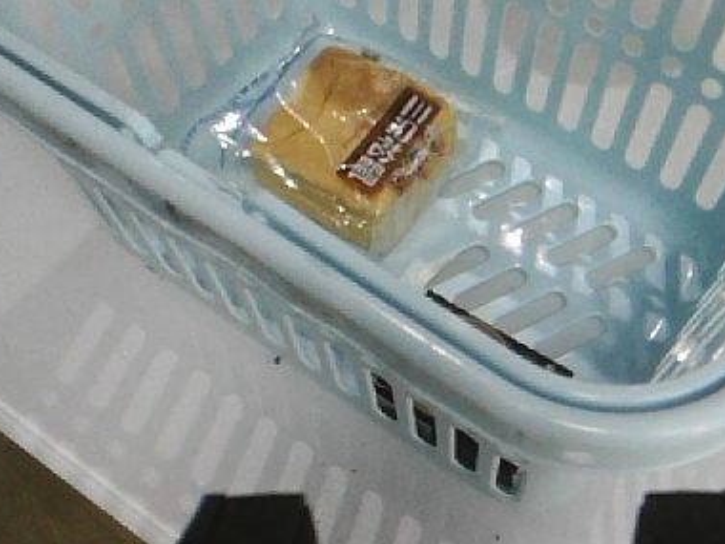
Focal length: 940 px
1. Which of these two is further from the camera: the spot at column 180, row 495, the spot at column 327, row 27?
The spot at column 327, row 27.
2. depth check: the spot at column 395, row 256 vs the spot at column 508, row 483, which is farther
The spot at column 395, row 256.
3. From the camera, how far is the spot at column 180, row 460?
40.9 cm.
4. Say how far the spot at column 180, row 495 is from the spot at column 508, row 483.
13.8 cm.
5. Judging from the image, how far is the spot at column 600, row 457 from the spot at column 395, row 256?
24.2 cm.
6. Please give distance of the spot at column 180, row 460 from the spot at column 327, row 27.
24.1 cm.
